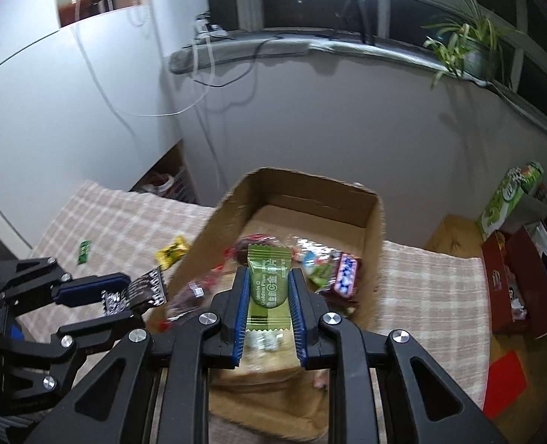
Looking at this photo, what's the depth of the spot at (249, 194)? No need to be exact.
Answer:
The depth is 0.29 m.
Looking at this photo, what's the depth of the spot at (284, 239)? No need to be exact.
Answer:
The depth is 0.28 m.
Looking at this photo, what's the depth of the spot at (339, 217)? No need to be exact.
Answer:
The depth is 0.29 m.
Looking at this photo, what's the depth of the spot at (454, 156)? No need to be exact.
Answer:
The depth is 0.47 m.
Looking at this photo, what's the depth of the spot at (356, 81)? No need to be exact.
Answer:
The depth is 0.44 m.
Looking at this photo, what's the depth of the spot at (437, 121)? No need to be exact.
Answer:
The depth is 0.42 m.
